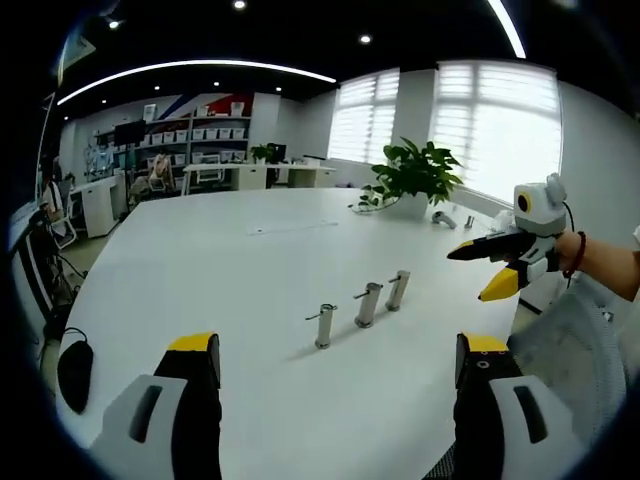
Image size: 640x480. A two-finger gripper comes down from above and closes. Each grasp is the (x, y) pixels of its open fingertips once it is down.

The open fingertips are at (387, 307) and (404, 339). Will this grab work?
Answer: No

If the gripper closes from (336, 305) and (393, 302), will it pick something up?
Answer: Yes

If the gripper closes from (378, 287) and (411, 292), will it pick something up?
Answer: Yes

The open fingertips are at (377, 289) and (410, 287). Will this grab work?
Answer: Yes

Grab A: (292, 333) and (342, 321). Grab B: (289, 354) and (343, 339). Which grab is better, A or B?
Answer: A

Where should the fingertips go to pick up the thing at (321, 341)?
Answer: [[310, 323], [336, 331]]

